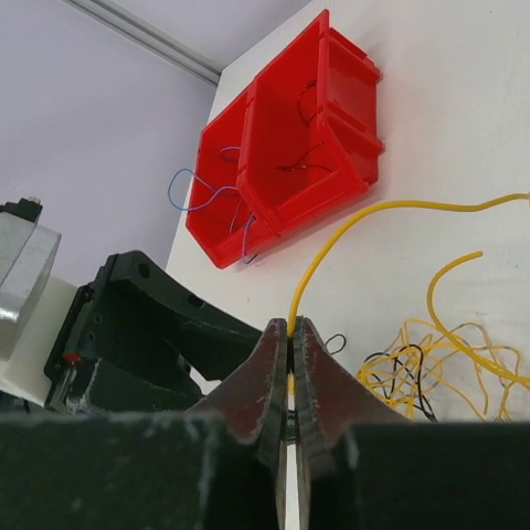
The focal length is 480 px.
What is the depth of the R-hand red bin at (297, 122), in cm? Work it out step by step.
Physical size ≈ 27.1 cm
Edges: (198, 242), (377, 69)
Size in pixels = √((377 − 198)² + (242 − 69)²) = 249 px
Distance from the camera = focal length × physical size / size in pixels = 480 × 27.1 / 249 = 52.2 cm
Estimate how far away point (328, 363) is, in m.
0.101
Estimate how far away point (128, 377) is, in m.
0.200
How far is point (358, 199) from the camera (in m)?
0.447
